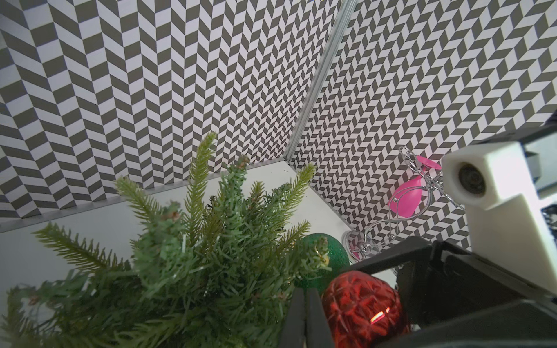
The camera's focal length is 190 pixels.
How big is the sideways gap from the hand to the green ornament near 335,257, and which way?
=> right: 3.7cm
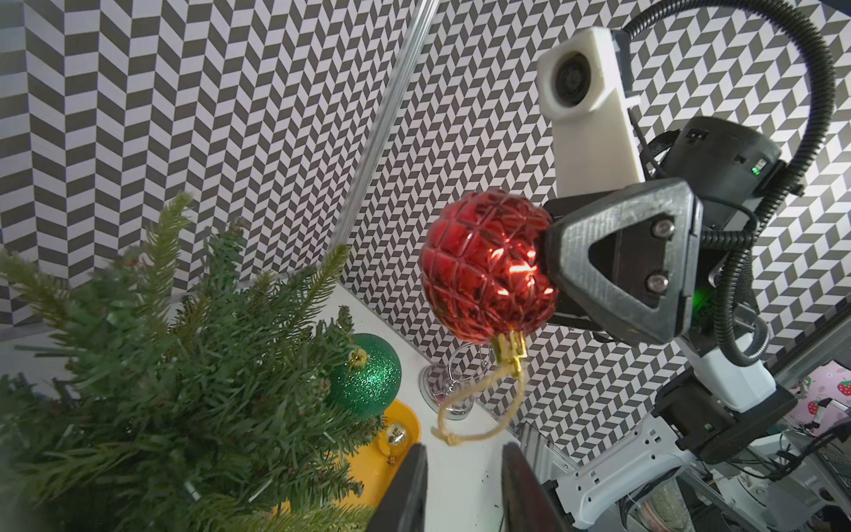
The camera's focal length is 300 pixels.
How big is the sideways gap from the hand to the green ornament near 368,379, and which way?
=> left: 5.2cm
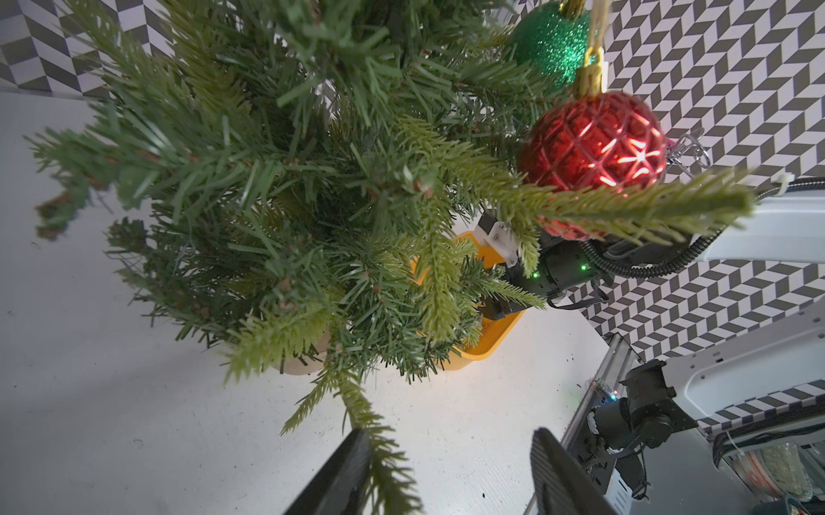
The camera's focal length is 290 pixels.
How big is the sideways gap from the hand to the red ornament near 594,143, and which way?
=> right: 5.7cm
